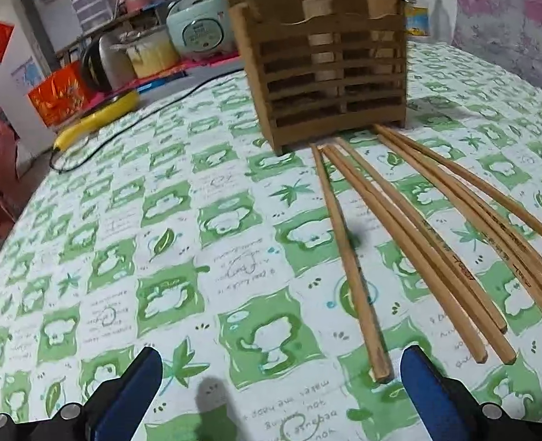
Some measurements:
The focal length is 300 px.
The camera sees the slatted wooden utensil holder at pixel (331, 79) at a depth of 0.230 m.
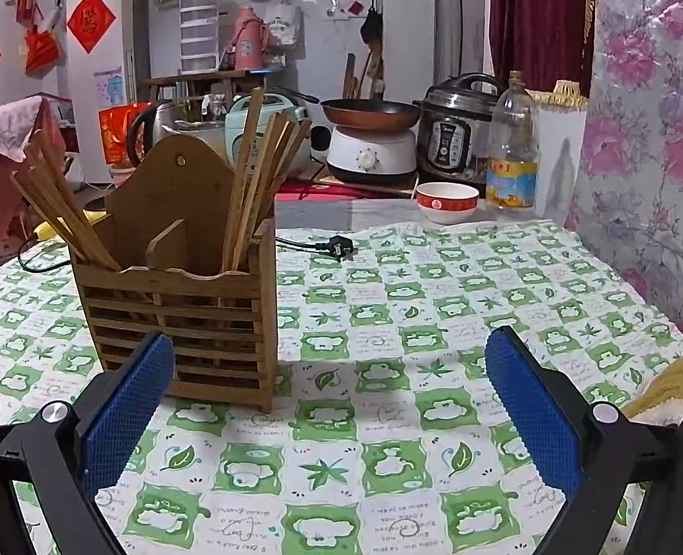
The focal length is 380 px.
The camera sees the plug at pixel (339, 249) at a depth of 0.528 m.
